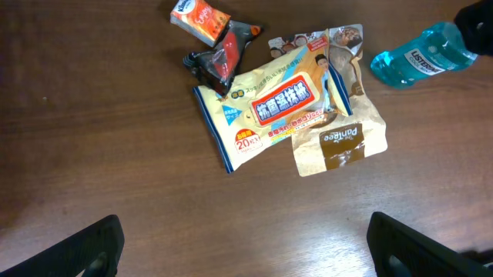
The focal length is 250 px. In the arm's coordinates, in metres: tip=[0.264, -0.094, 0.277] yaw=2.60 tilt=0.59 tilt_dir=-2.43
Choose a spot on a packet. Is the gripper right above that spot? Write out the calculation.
Packet: pixel (202, 20)
Spot straight below the gripper: (207, 179)
Offset right in the image ~ -0.013 m
Offset up in the image ~ 0.230 m
Image right, in the arm's axes = (cos(yaw), sin(yaw)) = (cos(2.60), sin(2.60)) = (-0.857, 0.516)
Image up, in the arm's axes = (-sin(yaw), cos(yaw)) = (-0.516, -0.857)
Move = offset right * image right + offset up * image up = -0.013 * (-0.857, 0.516) + 0.230 * (-0.516, -0.857) = (-0.108, -0.204) m
Target = tip + move = (0.264, -0.094) + (-0.108, -0.204) = (0.156, -0.298) m
Distance to move = sqrt((-0.108)**2 + (-0.204)**2) = 0.231 m
Lined up (within 0.02 m)? 0.231 >= 0.02, so no
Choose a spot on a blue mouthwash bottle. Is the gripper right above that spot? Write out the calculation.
Blue mouthwash bottle: pixel (437, 53)
Spot straight below the gripper: (207, 179)
Offset right in the image ~ 0.311 m
Offset up in the image ~ 0.181 m
Image right, in the arm's axes = (cos(yaw), sin(yaw)) = (cos(2.60), sin(2.60)) = (-0.857, 0.516)
Image up, in the arm's axes = (-sin(yaw), cos(yaw)) = (-0.516, -0.857)
Move = offset right * image right + offset up * image up = 0.311 * (-0.857, 0.516) + 0.181 * (-0.516, -0.857) = (-0.360, 0.005) m
Target = tip + move = (0.264, -0.094) + (-0.360, 0.005) = (-0.096, -0.089) m
Distance to move = sqrt((-0.360)**2 + 0.005**2) = 0.360 m
Lined up (within 0.02 m)? 0.360 >= 0.02, so no
